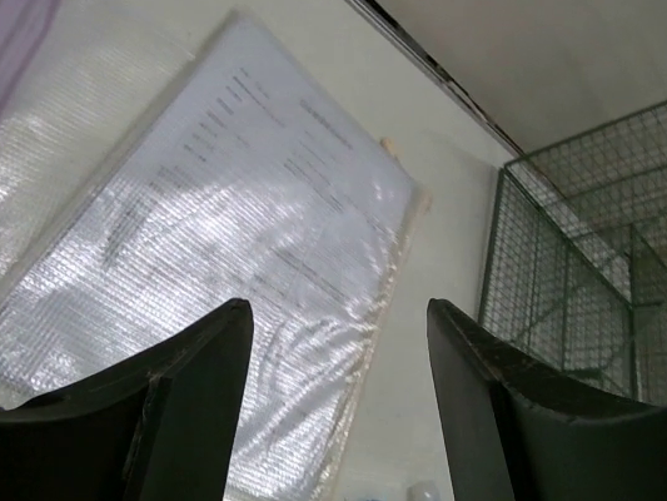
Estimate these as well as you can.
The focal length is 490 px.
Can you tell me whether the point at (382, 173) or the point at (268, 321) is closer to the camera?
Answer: point at (268, 321)
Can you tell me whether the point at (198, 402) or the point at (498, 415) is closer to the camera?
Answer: point at (498, 415)
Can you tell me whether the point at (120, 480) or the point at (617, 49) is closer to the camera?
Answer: point at (120, 480)
